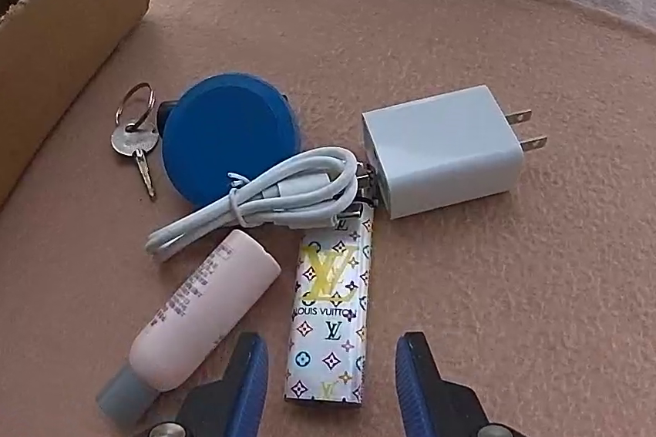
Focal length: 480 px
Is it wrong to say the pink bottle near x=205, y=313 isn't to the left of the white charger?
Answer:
yes
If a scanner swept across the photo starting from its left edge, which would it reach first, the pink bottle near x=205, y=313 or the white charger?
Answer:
the pink bottle
